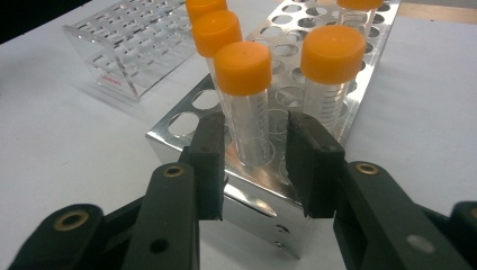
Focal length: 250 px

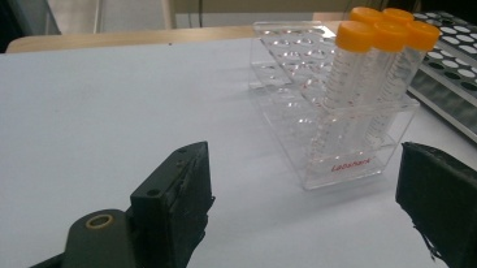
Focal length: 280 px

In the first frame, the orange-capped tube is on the right.
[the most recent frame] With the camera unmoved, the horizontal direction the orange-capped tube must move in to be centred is left.
